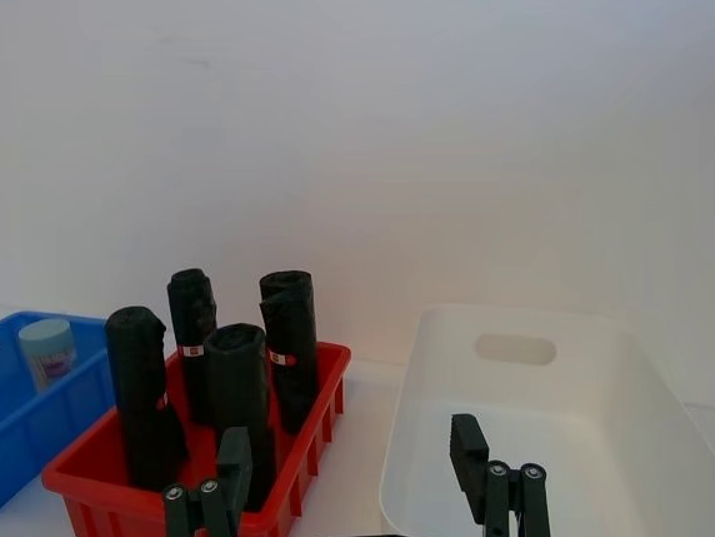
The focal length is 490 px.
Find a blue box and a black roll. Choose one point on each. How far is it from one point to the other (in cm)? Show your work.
Blue box: at (25, 426), depth ≈ 42.1 cm
Black roll: at (154, 437), depth ≈ 39.4 cm
Difference across the image ≈ 12.2 cm
Depth difference = 42.1 - 39.4 = 2.7 cm
Distance = sqrt(difference across the image^2 + depth difference^2) = sqrt(12.2^2 + 2.7^2) = 12.5 cm
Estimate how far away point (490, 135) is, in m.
0.485
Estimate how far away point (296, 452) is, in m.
0.373
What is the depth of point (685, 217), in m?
0.461
